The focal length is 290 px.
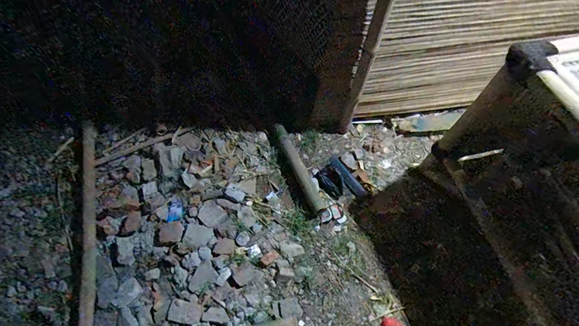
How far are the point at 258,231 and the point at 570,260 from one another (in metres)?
1.38

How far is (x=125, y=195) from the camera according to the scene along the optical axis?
1.66 metres

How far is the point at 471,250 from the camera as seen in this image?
55.14 inches

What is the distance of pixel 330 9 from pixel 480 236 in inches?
50.48

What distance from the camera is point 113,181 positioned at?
5.660 ft

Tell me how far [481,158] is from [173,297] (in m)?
1.64

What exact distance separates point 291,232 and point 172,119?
113.1 cm

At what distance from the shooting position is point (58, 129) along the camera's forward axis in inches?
72.30

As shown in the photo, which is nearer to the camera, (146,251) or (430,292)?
(430,292)

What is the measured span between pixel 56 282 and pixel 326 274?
4.313 ft

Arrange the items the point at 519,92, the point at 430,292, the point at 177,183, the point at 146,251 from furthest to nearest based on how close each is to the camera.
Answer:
the point at 177,183, the point at 146,251, the point at 430,292, the point at 519,92

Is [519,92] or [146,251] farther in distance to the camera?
[146,251]

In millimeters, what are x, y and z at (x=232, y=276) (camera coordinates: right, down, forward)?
(-276, 549, 1419)

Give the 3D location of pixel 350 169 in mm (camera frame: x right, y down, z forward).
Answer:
(377, 41, 1807)

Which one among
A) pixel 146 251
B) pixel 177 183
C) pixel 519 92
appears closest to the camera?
pixel 519 92

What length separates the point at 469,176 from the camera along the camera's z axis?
1.49 m

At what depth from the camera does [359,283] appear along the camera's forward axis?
1403mm

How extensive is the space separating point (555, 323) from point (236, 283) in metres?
1.38

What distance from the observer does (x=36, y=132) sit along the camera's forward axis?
5.900 feet

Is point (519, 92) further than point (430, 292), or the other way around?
point (430, 292)

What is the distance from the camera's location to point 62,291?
141.0 cm

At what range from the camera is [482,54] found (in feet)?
5.38

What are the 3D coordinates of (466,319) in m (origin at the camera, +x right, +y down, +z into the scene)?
(0.785, 0.696, 1.304)
